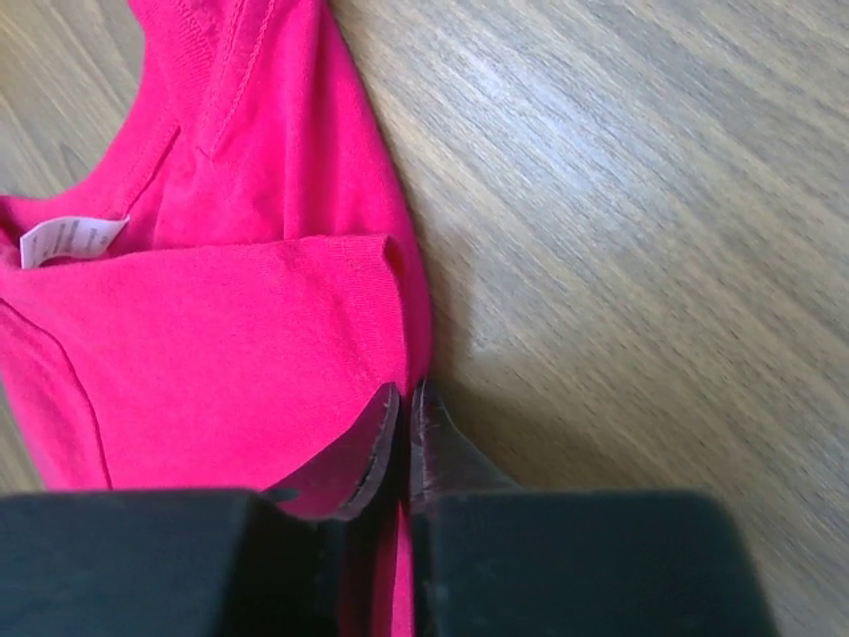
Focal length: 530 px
Farther one, the red cloth at [238, 331] or the white neck label at [65, 240]?

the white neck label

will need to grip the white neck label at [65, 240], how wide is it
Use millimeters.

approximately 16 mm

Give me a length estimate for the white neck label at [65, 240]. Use millimeters.

approximately 38 mm

